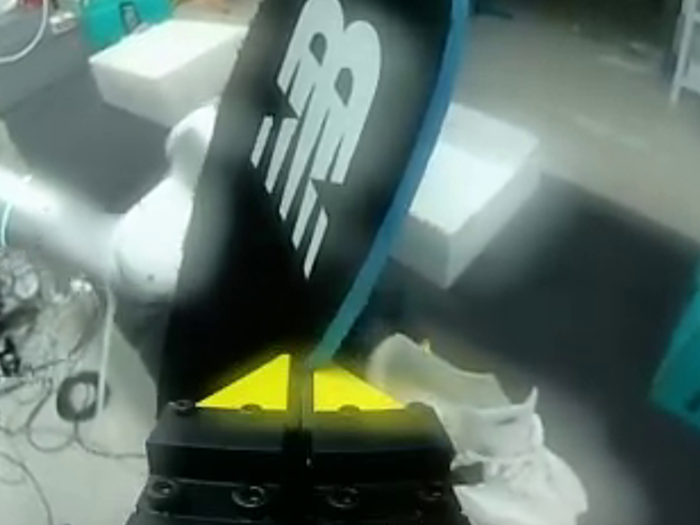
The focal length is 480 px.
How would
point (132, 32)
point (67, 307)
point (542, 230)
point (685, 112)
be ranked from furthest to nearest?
point (685, 112)
point (67, 307)
point (132, 32)
point (542, 230)

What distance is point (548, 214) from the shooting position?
2.431ft

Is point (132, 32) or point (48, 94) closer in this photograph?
point (48, 94)

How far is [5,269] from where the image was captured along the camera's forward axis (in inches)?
67.15

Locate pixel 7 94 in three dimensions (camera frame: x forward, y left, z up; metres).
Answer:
(1.395, 1.293, 0.588)

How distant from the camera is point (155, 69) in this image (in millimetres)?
972

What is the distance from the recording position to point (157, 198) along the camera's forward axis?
0.458m

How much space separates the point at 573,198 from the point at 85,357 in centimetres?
158.8

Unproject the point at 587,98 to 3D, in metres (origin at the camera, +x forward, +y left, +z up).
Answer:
(2.424, -1.400, 0.883)

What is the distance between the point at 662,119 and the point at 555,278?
232.0 centimetres

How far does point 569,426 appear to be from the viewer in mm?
501

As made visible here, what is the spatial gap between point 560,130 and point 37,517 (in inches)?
107.29

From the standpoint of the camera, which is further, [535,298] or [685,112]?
[685,112]

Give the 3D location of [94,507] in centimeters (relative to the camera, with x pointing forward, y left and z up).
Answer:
(114.1, 71.6, -76.2)

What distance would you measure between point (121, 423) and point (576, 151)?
221.5 centimetres

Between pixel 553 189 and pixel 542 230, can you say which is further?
pixel 553 189

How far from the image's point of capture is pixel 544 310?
0.619 meters

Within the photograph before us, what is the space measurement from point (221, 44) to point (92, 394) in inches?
47.08

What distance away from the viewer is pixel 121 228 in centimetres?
44.0

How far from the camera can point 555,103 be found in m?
2.409

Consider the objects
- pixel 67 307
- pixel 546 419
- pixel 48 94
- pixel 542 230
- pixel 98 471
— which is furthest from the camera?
pixel 67 307

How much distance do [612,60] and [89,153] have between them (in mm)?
3222

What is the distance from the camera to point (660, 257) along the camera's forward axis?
2.119 feet
